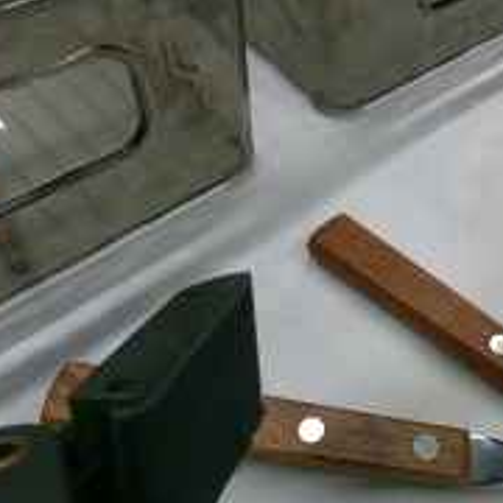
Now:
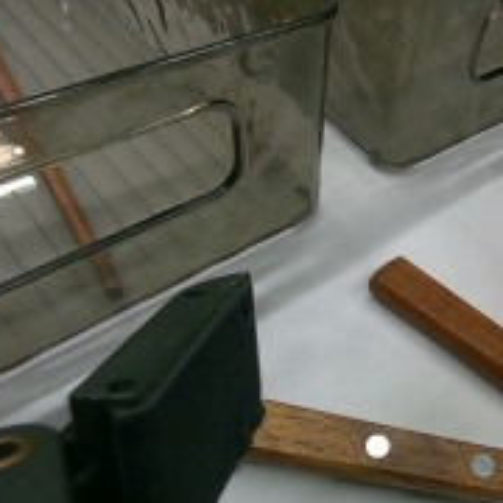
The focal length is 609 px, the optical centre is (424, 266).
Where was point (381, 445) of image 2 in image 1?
[315, 429]
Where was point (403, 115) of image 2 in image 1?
[344, 52]
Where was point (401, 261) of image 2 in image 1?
[343, 219]
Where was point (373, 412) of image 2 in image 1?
[309, 390]
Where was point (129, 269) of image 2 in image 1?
[36, 239]
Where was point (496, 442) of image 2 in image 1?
[441, 419]
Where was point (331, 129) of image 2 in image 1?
[268, 68]
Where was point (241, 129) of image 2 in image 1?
[140, 79]
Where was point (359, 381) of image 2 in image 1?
[296, 354]
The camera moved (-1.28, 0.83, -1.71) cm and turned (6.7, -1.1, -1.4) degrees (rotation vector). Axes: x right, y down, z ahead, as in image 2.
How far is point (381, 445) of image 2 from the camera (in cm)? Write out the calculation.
In image 1: (315, 429)
Lens distortion: small
Without the rotation = (315, 429) rotated by (-6.7, 1.1, 1.4) degrees = (318, 505)
Shift in x = 318 - 381 = -63 px
Pixels from centre = 318 - 424 = -106 px
Depth = (focal length * move right - pixels from centre * move ahead) / shift = (609 * (-1.28) - (-106) * (-1.71)) / (-63) = (-779.52 - 181.26) / (-63) = -960.78 / (-63) = 15.3 cm
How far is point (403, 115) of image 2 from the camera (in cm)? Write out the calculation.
In image 1: (344, 52)
Lens distortion: small
Without the rotation = (344, 52) rotated by (-6.7, 1.1, 1.4) degrees = (363, 128)
Shift in x = 363 - 403 = -40 px
Pixels from centre = 363 - 424 = -61 px
Depth = (focal length * move right - pixels from centre * move ahead) / shift = (609 * (-1.28) - (-61) * (-1.71)) / (-40) = (-779.52 - 104.31) / (-40) = -883.83 / (-40) = 22.1 cm
